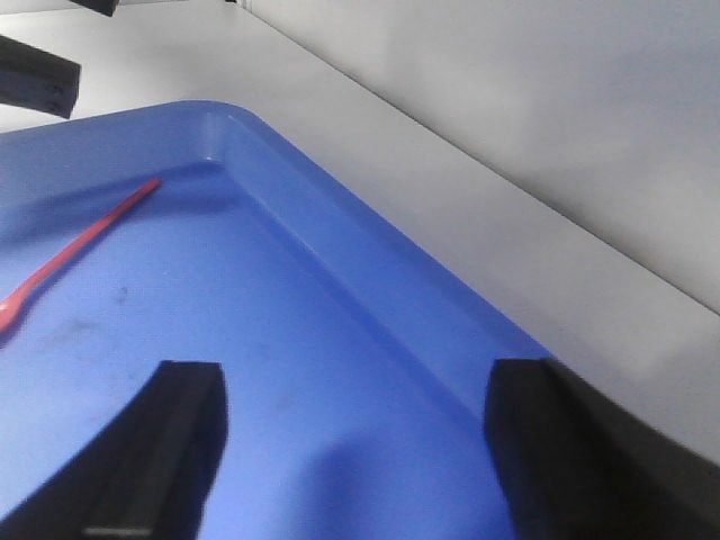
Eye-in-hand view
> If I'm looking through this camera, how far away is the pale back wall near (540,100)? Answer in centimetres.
34.1 cm.
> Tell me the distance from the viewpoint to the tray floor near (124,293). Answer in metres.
It's about 0.246 m away.
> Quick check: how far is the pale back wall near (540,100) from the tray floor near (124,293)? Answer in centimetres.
approx 25.9 cm
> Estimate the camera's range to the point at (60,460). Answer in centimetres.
Close to 18.6 cm.
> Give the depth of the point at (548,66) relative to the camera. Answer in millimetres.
Somewhere near 331 mm.
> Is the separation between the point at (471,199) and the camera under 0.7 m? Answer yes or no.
yes
